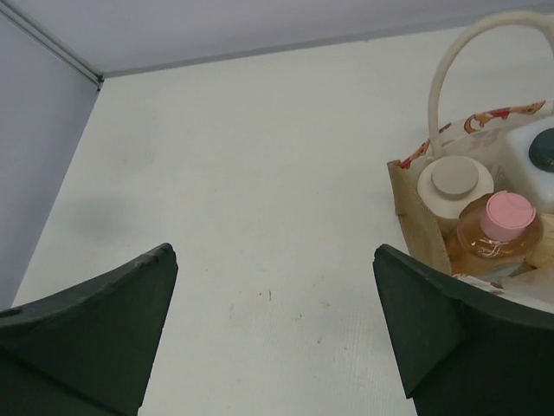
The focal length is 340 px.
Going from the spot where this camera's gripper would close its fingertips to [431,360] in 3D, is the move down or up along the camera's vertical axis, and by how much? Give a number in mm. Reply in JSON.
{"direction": "down", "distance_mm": 25}

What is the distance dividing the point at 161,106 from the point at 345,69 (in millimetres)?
422

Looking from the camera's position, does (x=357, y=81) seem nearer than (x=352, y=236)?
No

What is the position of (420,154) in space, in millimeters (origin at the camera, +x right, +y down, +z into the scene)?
(146, -57, 344)

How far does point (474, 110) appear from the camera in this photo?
1.572 ft

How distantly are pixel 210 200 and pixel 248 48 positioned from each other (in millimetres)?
362

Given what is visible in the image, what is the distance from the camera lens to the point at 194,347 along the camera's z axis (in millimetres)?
527

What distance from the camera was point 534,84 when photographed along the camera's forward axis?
45.9cm

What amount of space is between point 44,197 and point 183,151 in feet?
1.47

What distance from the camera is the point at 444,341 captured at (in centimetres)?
8.7

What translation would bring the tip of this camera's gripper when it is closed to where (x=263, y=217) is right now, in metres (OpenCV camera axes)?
(-0.023, -0.005, 0.407)

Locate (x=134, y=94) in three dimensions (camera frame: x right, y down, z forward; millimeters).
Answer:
(-353, -283, 821)

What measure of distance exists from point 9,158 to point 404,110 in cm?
86.5

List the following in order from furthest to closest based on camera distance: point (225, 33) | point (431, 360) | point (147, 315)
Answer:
point (225, 33) → point (147, 315) → point (431, 360)

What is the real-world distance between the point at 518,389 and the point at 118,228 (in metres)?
0.72

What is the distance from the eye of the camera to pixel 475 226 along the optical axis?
27.6 centimetres

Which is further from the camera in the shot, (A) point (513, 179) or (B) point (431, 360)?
(A) point (513, 179)

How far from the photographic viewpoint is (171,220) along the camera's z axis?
24.91 inches

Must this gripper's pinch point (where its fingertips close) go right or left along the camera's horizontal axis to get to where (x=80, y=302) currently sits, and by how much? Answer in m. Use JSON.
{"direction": "left", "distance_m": 0.047}

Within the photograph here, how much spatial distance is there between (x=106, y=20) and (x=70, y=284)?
0.58m

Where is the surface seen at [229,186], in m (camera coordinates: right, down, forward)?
(-0.087, -0.043, 0.606)

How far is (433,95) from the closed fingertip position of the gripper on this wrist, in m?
0.25

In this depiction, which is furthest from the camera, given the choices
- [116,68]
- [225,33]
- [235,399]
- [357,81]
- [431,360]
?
[116,68]

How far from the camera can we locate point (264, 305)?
50.4 centimetres

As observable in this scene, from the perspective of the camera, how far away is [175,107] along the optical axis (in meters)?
0.74

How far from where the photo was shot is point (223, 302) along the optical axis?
53.2 centimetres

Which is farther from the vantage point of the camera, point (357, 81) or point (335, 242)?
point (357, 81)
